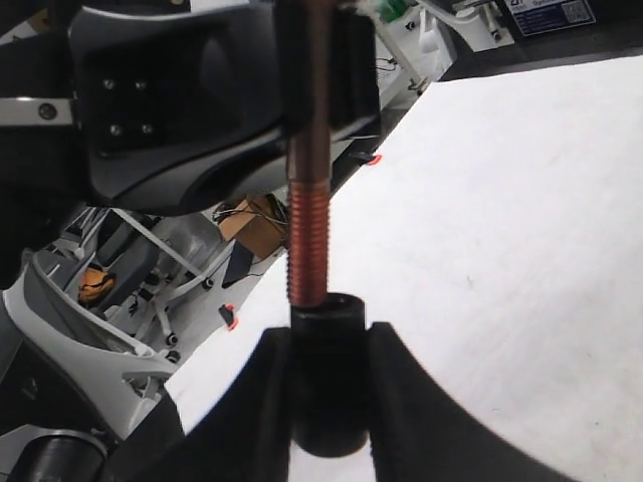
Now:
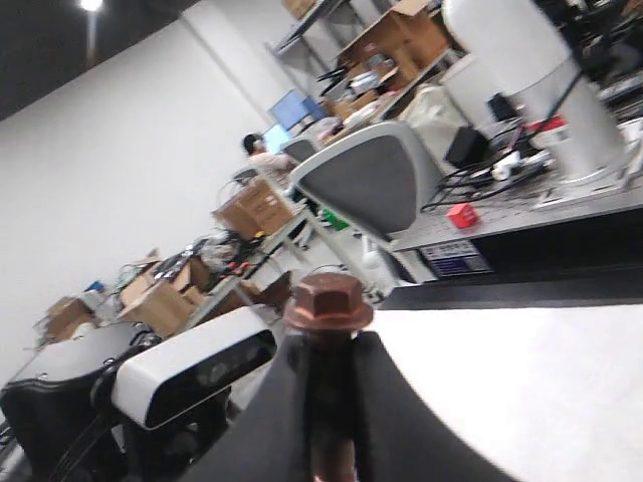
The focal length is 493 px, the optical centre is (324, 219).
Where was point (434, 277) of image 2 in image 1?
[516, 39]
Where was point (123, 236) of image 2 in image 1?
hidden
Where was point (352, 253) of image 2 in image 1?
[403, 46]
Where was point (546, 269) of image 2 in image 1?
out of view
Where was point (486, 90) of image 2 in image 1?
out of view
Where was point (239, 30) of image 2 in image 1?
out of view
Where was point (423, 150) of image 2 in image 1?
out of view
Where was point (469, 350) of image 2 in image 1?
[559, 113]
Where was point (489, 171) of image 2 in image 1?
out of view
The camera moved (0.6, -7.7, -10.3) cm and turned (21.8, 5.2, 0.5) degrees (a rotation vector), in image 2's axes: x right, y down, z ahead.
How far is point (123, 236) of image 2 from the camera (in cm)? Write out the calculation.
Match in image 1: hidden, so can't triangulate
Depth ≈ 419.6 cm
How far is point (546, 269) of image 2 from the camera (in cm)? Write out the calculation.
Match in image 1: out of view, so can't triangulate
Depth ≈ 68.0 cm
